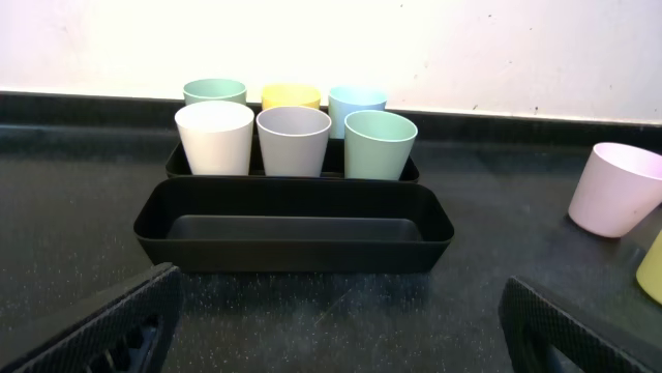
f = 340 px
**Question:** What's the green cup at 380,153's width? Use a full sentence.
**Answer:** The green cup at 380,153 measures 6.6 cm across.

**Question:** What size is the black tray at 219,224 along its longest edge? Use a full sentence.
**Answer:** Measured end to end, the black tray at 219,224 is approximately 26.0 cm.

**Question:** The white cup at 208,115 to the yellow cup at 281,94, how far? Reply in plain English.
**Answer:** Straight-line distance, the white cup at 208,115 to the yellow cup at 281,94: 10.0 cm.

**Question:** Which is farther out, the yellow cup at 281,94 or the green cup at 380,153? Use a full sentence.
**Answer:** Between the green cup at 380,153 and the yellow cup at 281,94, the one that lies farther from the camera is the yellow cup.

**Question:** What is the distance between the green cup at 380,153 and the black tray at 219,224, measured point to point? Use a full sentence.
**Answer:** The distance separating the green cup at 380,153 and the black tray at 219,224 is roughly 17.0 cm.

